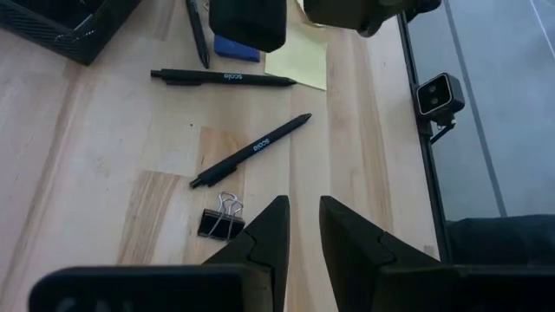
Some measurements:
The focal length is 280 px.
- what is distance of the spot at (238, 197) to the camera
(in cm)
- Along the camera's viewing axis, the spot at (238, 197) is 24.3 cm out.
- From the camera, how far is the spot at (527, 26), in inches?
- The z-distance from the camera to the spot at (527, 26) is 116.1 in.
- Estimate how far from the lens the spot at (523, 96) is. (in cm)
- From where the picture was taken, the spot at (523, 96) is about 241.8 cm away.
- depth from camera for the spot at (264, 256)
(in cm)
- The spot at (264, 256) appears at a camera distance of 6.1 cm.
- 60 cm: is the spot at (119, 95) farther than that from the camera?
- Nope
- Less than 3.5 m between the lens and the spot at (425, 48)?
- Yep
